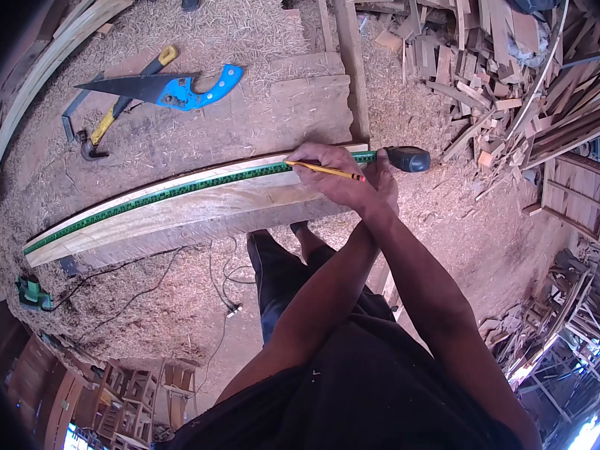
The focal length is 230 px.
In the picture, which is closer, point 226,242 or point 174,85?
point 174,85

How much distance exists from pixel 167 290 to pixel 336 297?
1238mm

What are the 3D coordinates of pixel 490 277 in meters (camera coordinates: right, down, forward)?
(1.871, 0.512, 1.651)

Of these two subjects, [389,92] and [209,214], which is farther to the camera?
[389,92]

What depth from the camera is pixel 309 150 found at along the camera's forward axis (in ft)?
1.189

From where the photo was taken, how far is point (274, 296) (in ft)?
2.065

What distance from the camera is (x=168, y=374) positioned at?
1.293m

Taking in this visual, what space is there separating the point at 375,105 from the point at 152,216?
2.867ft

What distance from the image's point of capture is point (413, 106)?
800 mm

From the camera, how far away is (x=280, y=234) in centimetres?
130.7

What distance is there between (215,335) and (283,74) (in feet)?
5.611

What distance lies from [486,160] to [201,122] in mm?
1347

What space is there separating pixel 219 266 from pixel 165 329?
614mm

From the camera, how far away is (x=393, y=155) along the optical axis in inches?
16.39

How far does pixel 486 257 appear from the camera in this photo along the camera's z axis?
156.8 cm

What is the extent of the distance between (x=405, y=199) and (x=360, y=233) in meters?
1.035

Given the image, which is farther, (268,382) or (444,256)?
(444,256)

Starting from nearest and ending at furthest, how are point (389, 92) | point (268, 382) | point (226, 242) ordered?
point (268, 382)
point (389, 92)
point (226, 242)

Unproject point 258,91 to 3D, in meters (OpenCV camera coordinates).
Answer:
(-0.085, -0.258, 0.388)

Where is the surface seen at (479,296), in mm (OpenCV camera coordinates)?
(1804, 723, 1726)

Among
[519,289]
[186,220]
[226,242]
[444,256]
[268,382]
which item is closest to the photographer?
[268,382]

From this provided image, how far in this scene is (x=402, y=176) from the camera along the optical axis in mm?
1074

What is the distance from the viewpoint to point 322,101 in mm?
408
